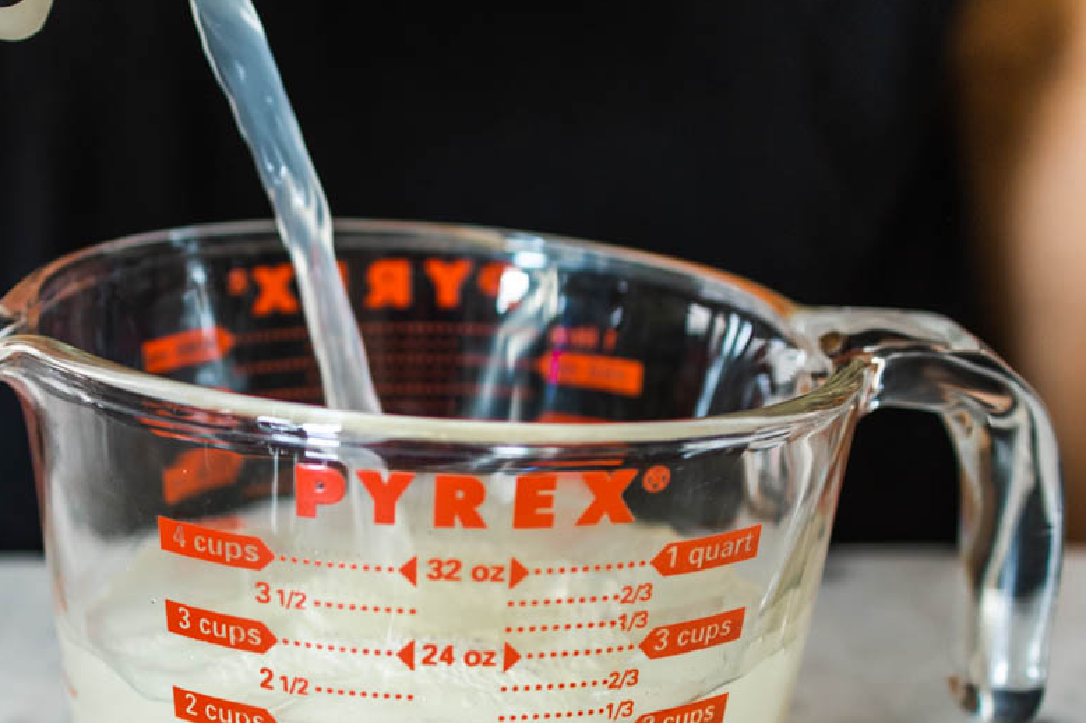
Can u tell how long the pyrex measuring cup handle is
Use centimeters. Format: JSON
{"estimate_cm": 7.9}
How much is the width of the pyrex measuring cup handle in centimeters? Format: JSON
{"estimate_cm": 1.9}
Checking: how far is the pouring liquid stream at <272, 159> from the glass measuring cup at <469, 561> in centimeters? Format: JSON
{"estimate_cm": 11.1}
